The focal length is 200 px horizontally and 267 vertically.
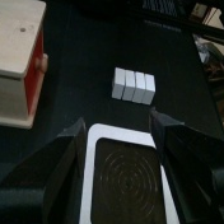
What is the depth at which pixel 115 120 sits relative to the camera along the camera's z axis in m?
0.417

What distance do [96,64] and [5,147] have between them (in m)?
0.238

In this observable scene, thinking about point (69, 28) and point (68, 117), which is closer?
point (68, 117)

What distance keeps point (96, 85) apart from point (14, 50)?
190mm

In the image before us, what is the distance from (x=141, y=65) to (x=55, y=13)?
26.5 centimetres

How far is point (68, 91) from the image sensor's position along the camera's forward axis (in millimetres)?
427

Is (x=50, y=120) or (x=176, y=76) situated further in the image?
(x=176, y=76)

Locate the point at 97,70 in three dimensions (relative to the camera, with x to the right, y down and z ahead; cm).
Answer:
(-3.5, -7.4, 47.3)

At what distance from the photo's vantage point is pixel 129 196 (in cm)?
33.8

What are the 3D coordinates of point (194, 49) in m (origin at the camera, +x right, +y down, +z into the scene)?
(0.254, -0.146, 0.602)

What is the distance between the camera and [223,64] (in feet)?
3.073

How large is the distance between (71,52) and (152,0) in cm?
36.8

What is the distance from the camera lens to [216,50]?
0.978 m

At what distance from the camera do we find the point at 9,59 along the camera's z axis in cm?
29.0

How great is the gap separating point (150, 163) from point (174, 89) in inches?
7.43

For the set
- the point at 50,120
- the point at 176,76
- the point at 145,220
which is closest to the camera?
the point at 145,220

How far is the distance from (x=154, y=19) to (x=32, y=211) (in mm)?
632

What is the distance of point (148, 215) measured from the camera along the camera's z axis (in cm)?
32.9

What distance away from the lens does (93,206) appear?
0.317m

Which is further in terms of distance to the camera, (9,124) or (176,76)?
(176,76)

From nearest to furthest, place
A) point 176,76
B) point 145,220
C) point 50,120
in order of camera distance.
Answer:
1. point 145,220
2. point 50,120
3. point 176,76

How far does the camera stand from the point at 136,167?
36.5 cm

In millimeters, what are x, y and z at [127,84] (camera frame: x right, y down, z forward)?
(34, -44, 423)
